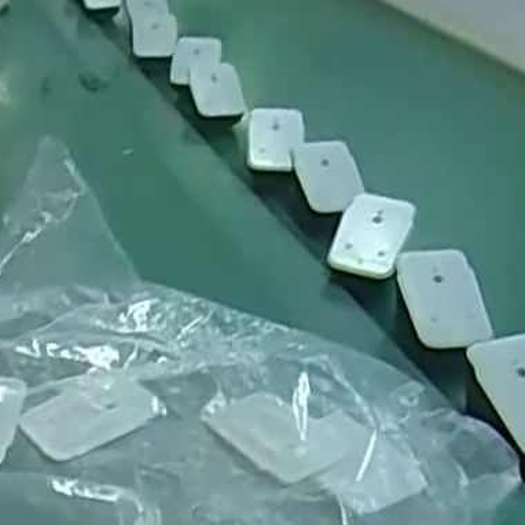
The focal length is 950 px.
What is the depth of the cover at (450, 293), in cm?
54.3
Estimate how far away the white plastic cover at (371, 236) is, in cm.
59.6
